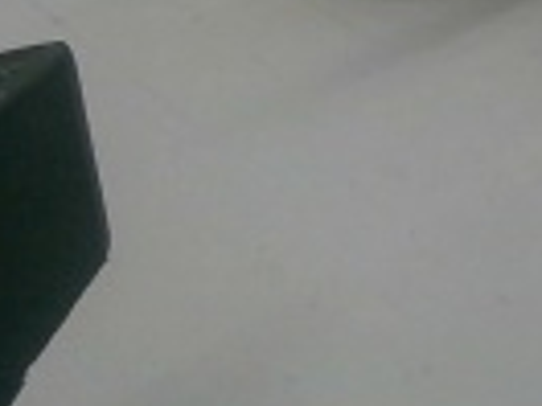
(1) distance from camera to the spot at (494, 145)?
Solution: ~0.217 m
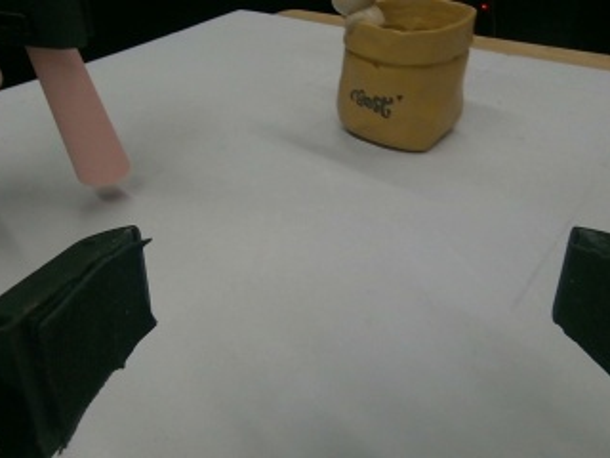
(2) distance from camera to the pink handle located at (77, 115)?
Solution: ~0.215 m
